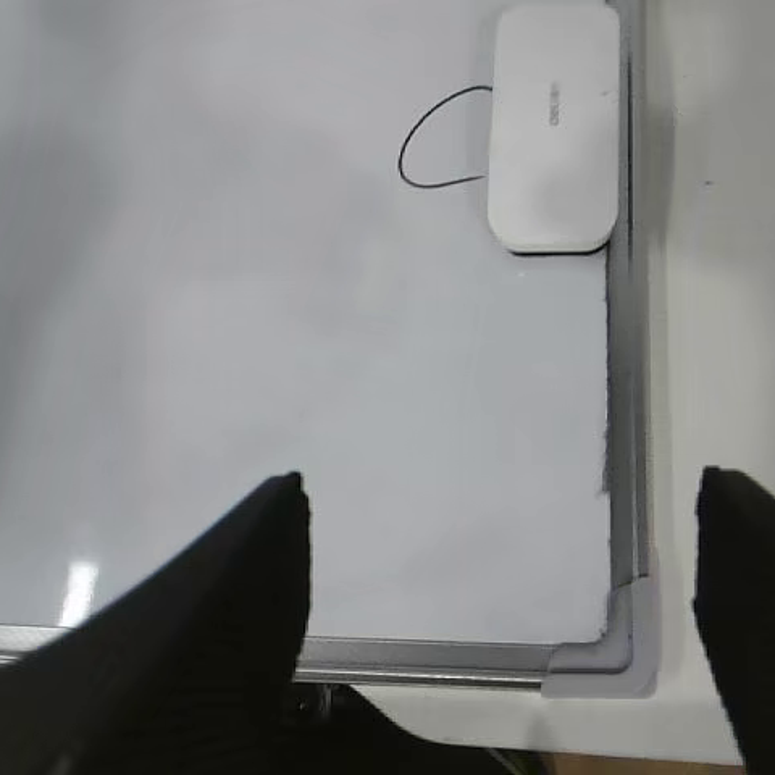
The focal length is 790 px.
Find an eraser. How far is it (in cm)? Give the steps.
Location: (551, 131)
Edges: (491, 127), (619, 127)
Apparent size = 619 − 491 = 128 px
Real size ≈ 6.2 cm
Distance from the camera = focal length × real size / apparent size = 790 × 6.2 / 128 = 38.3 cm
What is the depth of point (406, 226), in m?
0.41
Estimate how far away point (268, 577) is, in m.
0.10
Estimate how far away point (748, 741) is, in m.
0.10
